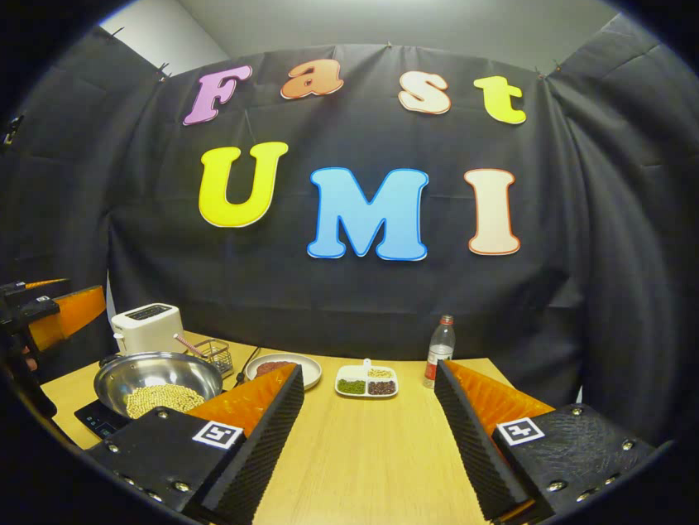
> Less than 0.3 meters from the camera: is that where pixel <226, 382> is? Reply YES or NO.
NO
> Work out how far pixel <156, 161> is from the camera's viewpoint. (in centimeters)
About 76.3 centimeters.
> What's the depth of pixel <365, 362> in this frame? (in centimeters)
Maybe 72.9 centimeters.
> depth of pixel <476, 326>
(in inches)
The camera is 28.8 inches from pixel <476, 326>.
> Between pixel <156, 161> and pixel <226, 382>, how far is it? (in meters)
Just about 0.928 meters.
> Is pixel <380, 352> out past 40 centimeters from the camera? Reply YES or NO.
YES
